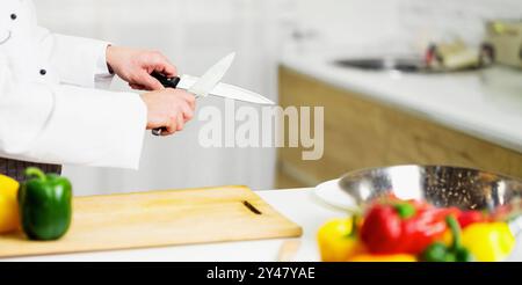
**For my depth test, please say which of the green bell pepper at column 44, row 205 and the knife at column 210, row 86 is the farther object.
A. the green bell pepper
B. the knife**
B

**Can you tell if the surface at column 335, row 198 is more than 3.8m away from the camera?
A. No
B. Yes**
A

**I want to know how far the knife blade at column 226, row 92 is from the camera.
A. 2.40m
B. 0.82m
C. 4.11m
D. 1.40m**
A

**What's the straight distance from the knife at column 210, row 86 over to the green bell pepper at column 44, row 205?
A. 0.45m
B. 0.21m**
A

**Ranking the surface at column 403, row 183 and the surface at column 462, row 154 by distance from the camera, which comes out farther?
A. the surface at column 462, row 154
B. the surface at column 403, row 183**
A

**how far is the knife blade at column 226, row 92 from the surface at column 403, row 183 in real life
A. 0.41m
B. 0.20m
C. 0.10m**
A

